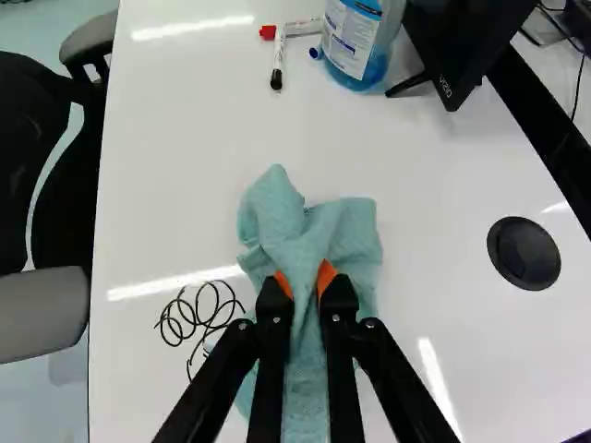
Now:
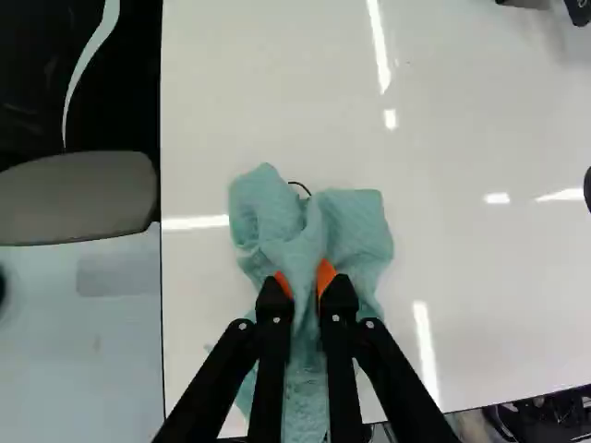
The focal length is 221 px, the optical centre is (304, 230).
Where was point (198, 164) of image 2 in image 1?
[127, 274]
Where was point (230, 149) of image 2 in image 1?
[157, 255]
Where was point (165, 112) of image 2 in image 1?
[100, 227]
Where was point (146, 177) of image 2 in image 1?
[78, 292]
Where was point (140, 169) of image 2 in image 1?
[73, 285]
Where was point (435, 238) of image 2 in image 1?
hidden
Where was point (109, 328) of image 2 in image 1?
[83, 418]
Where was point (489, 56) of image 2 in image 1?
[383, 144]
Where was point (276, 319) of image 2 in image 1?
on the gripper
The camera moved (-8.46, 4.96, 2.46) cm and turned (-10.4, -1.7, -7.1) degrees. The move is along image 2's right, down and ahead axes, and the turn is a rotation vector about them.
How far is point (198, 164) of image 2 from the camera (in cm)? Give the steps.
Match in image 1: (127, 274)
Lens distortion: small
With the camera's turn undone = (127, 274) rotated by (10.4, 1.7, 7.1) degrees = (138, 212)
Disparity in x = 138 - 198 = -60 px
Pixels from centre = 138 - 304 = -166 px
Depth = (focal length * move right - pixels from centre * move ahead) / disparity = (221 * (-8.46) - (-166) * 2.46) / (-60) = (-1869.66 - (-408.36)) / (-60) = -1461.3 / (-60) = 24.4 cm
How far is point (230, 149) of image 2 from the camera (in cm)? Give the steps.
Match in image 1: (157, 255)
Lens distortion: small
With the camera's turn undone = (157, 255) rotated by (10.4, 1.7, 7.1) degrees = (166, 197)
Disparity in x = 166 - 230 = -64 px
Pixels from centre = 166 - 304 = -138 px
Depth = (focal length * move right - pixels from centre * move ahead) / disparity = (221 * (-8.46) - (-138) * 2.46) / (-64) = (-1869.66 - (-339.48)) / (-64) = -1530.18 / (-64) = 23.9 cm
